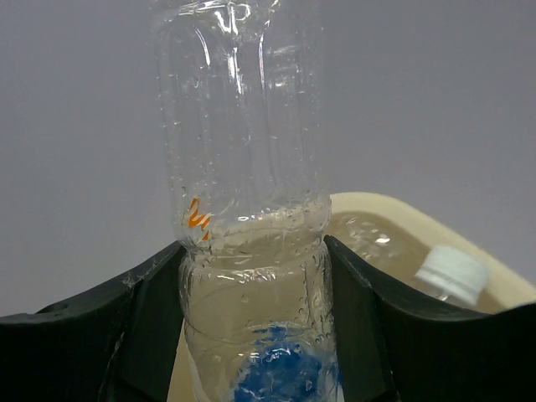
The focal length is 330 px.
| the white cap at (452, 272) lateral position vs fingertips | Right by 10.1 cm. |
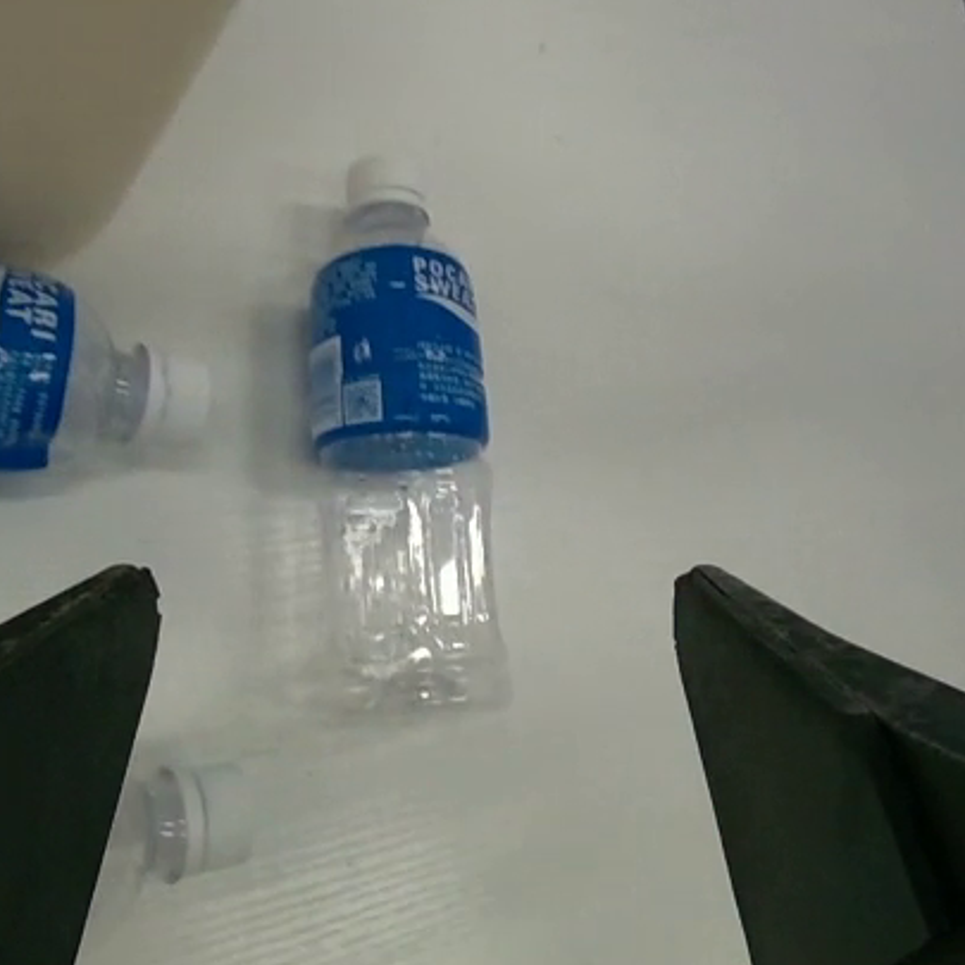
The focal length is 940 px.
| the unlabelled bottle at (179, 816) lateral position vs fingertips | Left by 7.1 cm. |
